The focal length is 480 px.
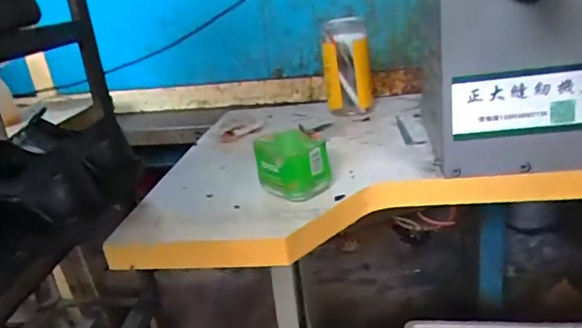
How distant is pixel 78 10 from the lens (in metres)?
0.67

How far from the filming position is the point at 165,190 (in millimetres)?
696

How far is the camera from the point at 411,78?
3.663 ft

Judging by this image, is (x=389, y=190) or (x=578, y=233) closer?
(x=389, y=190)

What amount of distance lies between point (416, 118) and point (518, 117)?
0.967 ft

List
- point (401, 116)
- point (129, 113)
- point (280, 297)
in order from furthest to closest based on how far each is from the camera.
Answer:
1. point (129, 113)
2. point (280, 297)
3. point (401, 116)

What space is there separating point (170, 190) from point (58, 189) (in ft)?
0.57

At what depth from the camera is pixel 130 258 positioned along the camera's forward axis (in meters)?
0.58

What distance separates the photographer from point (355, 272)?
6.094 feet

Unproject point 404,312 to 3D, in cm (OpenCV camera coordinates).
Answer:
(39.2, 51.1, 165.5)

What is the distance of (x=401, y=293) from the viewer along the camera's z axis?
5.648 feet

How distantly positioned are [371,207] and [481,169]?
0.14m

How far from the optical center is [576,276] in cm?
153.4

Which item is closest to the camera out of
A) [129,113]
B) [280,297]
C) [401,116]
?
[401,116]

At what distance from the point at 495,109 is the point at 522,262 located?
47.40 inches

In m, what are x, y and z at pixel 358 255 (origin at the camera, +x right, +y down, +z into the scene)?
(0.279, 0.379, 1.995)

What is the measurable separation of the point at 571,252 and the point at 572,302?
16.2cm

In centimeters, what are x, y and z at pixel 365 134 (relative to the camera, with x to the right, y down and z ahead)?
(12.4, -4.9, 80.4)

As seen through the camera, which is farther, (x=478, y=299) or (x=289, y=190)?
(x=478, y=299)

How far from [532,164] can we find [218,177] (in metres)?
0.43

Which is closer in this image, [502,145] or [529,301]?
[502,145]

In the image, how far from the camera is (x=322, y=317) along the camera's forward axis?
5.297 ft

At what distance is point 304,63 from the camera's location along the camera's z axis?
1.35 m
